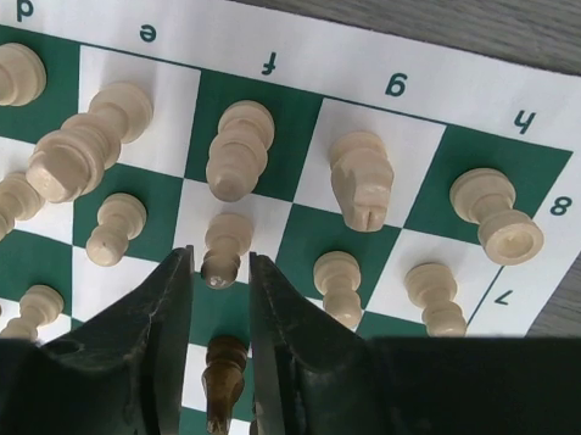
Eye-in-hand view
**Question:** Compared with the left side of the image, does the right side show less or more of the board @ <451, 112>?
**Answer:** More.

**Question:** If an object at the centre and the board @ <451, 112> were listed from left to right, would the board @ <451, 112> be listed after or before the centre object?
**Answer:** After.

